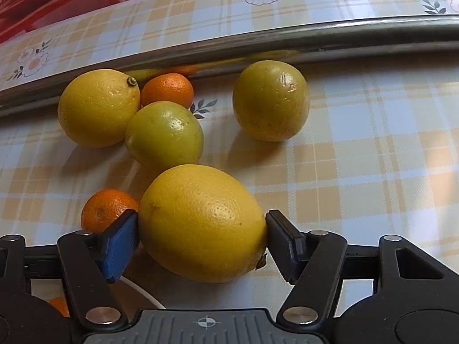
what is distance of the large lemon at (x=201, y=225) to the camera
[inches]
roughly 4.7 in
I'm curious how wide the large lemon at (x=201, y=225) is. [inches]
roughly 2.1 in
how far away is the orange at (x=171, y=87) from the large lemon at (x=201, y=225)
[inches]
roughly 4.7 in
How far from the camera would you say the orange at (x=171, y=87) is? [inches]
roughly 8.5 in
